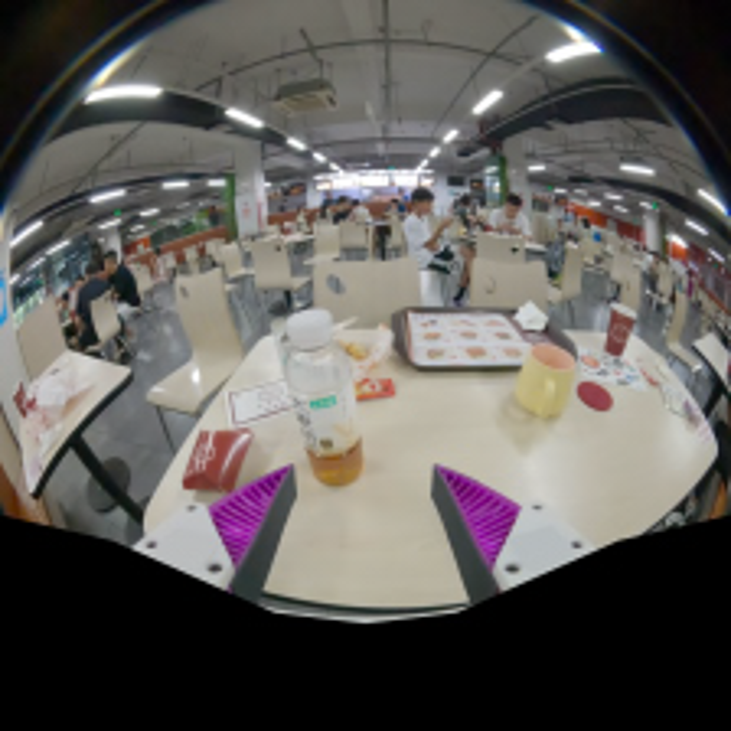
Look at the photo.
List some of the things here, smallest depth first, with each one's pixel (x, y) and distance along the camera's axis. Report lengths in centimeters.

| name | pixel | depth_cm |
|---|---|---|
| clear plastic bottle | [318, 373] | 24.8 |
| red food box | [217, 458] | 31.5 |
| yellow mug | [543, 389] | 35.8 |
| dark red round coaster | [592, 393] | 42.0 |
| red sauce packet | [367, 389] | 48.2 |
| food wrapper | [370, 357] | 51.6 |
| crumpled white napkin | [530, 318] | 66.0 |
| brown serving tray | [399, 321] | 67.3 |
| beige chair | [497, 285] | 86.0 |
| beige chair | [370, 292] | 90.9 |
| beige chair | [217, 350] | 126.5 |
| beige chair | [569, 288] | 172.0 |
| beige chair | [491, 246] | 172.1 |
| beige chair | [272, 259] | 207.9 |
| beige chair | [324, 236] | 345.6 |
| beige chair | [354, 236] | 364.8 |

